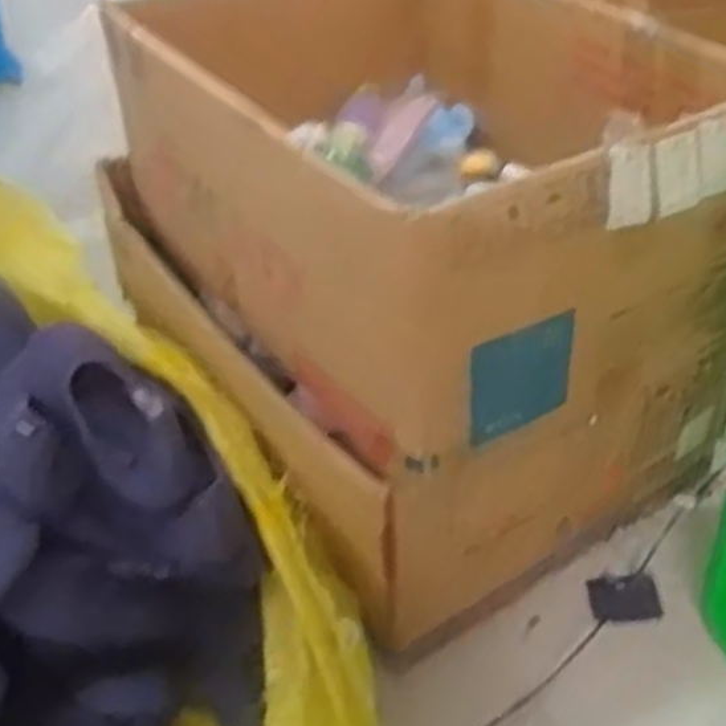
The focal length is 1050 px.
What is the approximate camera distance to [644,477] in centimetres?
125.8

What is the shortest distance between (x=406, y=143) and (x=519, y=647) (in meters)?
0.651

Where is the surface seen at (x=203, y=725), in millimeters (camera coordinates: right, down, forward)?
(-161, 369, 1143)

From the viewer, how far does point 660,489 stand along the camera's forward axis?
1.288 metres

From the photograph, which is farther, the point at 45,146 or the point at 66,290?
the point at 45,146

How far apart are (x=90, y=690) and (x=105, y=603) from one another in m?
0.081

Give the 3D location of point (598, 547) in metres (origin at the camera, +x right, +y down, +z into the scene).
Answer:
(0.285, 0.221, 1.282)

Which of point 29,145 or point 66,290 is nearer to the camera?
point 66,290

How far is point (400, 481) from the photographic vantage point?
95.2 centimetres

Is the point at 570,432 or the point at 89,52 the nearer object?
the point at 570,432

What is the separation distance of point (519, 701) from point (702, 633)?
214mm

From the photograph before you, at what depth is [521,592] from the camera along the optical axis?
1.229m

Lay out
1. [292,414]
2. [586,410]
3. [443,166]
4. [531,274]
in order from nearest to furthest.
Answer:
[531,274]
[586,410]
[292,414]
[443,166]

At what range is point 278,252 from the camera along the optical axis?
1.003m

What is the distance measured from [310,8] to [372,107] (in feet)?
0.756

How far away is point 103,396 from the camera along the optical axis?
1138 millimetres

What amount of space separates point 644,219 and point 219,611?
1.895 ft

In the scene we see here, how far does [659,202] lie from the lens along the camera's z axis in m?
0.916

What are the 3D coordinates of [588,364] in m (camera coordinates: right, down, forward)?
(0.214, 0.001, 0.989)

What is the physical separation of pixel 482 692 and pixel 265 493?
316 millimetres

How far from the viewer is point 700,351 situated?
1117 millimetres

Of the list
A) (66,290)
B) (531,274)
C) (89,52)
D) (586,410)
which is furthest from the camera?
(89,52)

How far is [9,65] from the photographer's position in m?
2.342
